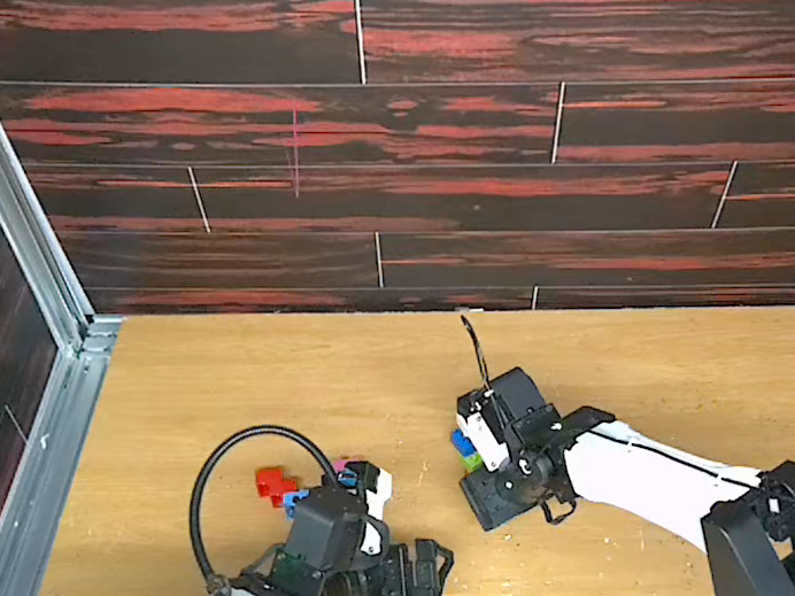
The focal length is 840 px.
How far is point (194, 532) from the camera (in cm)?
79.7
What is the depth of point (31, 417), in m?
1.175
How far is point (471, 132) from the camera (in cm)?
99.5
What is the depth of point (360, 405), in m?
1.143
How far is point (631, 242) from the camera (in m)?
1.146
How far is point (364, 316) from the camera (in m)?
1.247
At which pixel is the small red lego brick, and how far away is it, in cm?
(268, 479), 104.5 cm
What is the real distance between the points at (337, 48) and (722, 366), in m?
0.664
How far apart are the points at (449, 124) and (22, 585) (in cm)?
74.3
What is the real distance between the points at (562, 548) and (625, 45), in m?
0.569
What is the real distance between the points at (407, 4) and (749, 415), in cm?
66.7
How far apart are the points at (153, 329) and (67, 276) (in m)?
0.135
